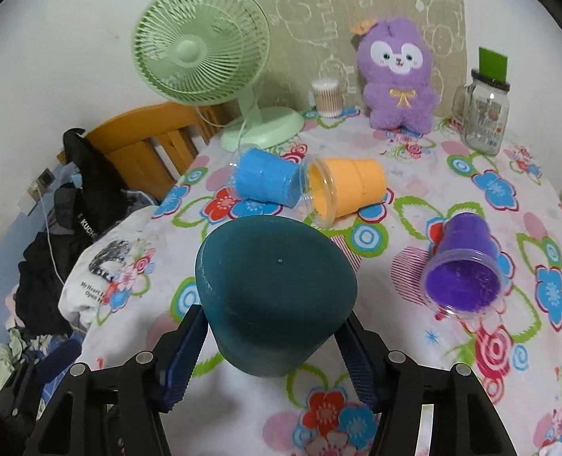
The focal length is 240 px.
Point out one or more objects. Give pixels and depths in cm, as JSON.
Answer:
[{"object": "purple cup", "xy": [463, 265], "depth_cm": 18.9}, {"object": "teal cup", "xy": [272, 293], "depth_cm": 8.7}]

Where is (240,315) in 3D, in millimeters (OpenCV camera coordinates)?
(-15, 31, 82)

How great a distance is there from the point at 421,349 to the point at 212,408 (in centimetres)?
18.9

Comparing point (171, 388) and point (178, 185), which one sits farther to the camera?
point (178, 185)

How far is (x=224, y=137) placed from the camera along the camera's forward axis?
18.25 inches

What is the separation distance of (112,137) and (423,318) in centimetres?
92.5

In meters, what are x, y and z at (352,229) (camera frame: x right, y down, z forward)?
(0.079, 0.001, 0.260)

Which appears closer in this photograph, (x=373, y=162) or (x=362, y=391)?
(x=362, y=391)

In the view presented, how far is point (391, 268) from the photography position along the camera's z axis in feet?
0.71

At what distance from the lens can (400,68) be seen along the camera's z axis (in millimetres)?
299

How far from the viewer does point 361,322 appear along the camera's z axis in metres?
0.19

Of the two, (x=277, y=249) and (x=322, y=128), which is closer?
(x=277, y=249)

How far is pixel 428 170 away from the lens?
0.30 meters

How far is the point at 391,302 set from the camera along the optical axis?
7.73 inches

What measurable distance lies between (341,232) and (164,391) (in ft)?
0.76

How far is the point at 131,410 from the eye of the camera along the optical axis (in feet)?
0.14

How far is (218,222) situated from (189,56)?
9.51 inches

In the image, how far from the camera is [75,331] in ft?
1.80
